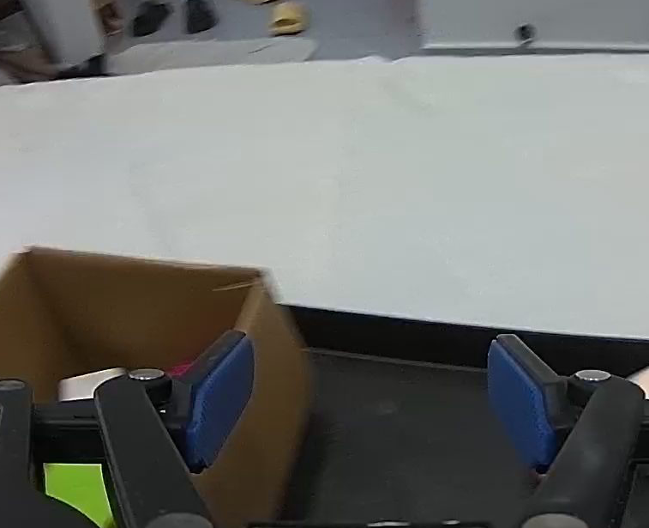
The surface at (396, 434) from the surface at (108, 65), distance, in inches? approx. 76.2 inches
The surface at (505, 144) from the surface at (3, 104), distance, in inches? approx. 25.7 inches
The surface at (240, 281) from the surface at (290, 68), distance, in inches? approx. 18.0 inches
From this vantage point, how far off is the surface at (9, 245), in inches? approx. 20.6 inches
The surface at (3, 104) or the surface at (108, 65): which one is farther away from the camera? the surface at (108, 65)
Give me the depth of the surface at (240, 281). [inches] approx. 11.7 inches
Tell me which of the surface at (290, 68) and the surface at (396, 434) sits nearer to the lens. the surface at (396, 434)
